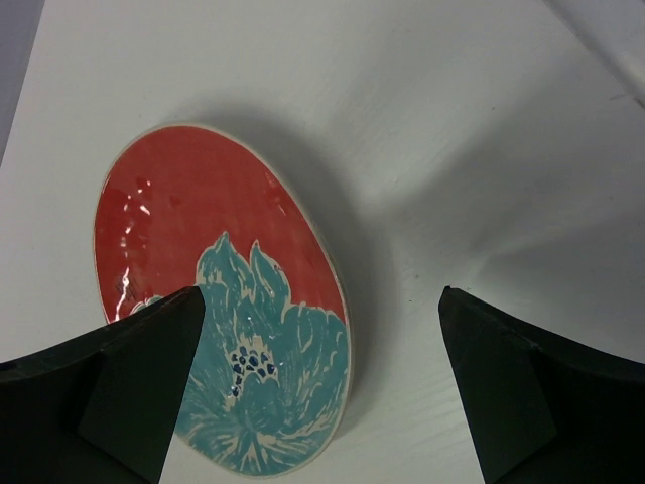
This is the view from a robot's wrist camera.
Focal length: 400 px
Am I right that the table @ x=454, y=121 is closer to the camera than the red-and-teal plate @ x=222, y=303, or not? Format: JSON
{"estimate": true}

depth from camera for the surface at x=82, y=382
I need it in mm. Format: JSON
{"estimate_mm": 77}

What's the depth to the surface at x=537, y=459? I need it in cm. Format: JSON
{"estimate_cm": 8.1}

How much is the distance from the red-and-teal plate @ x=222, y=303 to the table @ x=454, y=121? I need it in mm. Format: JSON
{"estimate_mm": 165}

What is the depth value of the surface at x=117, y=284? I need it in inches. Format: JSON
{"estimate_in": 11.3}

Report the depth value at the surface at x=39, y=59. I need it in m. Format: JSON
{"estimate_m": 0.328}

